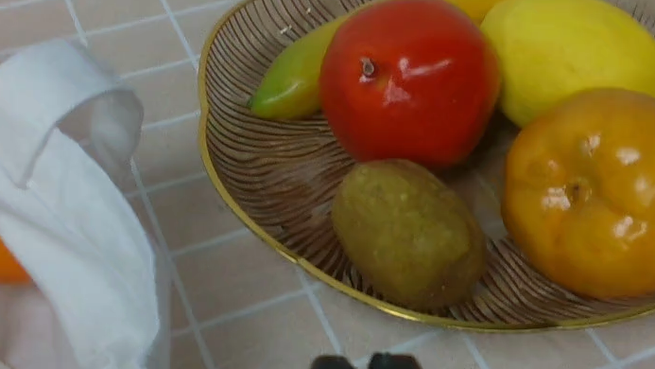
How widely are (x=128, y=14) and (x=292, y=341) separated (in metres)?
0.215

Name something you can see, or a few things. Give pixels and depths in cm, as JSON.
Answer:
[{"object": "bag", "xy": [116, 299], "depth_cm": 24.7}]

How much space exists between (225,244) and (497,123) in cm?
13.3

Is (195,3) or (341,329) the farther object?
(195,3)

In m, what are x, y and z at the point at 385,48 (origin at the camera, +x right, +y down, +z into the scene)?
(0.022, -0.052, 0.329)

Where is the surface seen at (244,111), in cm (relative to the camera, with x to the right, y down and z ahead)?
(-3.7, -3.3, 38.4)

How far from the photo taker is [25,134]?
0.248 metres

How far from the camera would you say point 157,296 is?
0.236m

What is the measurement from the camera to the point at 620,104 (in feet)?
1.006

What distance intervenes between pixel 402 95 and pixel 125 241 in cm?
13.0

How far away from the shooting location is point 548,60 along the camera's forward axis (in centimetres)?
34.6

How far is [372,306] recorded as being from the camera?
13.15 inches

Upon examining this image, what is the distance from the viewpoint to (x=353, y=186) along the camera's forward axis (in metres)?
0.319

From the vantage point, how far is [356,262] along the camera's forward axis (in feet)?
1.039

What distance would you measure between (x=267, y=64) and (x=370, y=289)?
5.26 inches

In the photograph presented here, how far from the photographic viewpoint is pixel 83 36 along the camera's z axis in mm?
438
